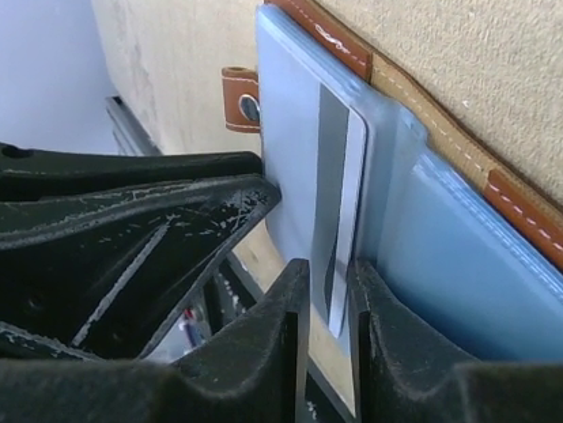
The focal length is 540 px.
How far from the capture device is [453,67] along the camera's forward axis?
0.097 m

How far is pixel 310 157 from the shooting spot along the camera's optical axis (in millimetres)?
144

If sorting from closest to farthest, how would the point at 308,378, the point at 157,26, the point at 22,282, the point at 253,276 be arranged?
the point at 22,282
the point at 308,378
the point at 253,276
the point at 157,26

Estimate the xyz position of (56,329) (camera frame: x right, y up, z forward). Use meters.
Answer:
(-0.069, -0.037, 0.171)

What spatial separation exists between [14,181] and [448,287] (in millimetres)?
131

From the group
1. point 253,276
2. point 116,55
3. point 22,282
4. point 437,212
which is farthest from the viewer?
point 116,55

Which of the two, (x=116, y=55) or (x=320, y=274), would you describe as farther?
(x=116, y=55)

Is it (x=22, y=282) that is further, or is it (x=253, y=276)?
(x=253, y=276)

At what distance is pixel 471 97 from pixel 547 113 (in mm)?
17

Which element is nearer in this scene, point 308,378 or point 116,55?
point 308,378

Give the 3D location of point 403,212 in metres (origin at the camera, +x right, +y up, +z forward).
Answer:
(0.027, 0.000, 0.117)

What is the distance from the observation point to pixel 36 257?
0.532ft

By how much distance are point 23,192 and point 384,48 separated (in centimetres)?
11.8

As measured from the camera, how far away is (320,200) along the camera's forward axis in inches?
5.75

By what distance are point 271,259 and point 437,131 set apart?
148mm

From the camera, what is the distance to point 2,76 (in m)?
0.597

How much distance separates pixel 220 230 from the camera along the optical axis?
0.593 ft

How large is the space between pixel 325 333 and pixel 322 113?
0.102 m

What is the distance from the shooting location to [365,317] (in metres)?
0.099

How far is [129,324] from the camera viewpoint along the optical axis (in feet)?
0.606

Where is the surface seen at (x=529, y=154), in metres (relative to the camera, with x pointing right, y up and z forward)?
(0.041, 0.010, 0.086)

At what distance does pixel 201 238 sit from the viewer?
0.592 ft

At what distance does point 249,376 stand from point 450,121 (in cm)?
6.1
